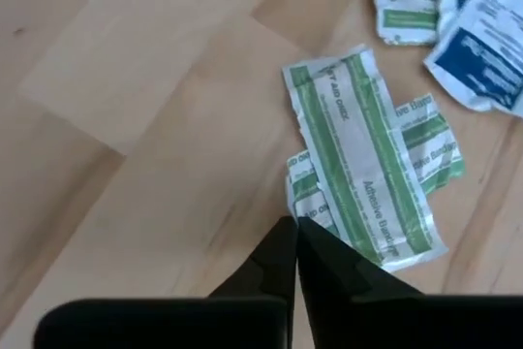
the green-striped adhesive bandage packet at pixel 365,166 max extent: 3.3 inches.
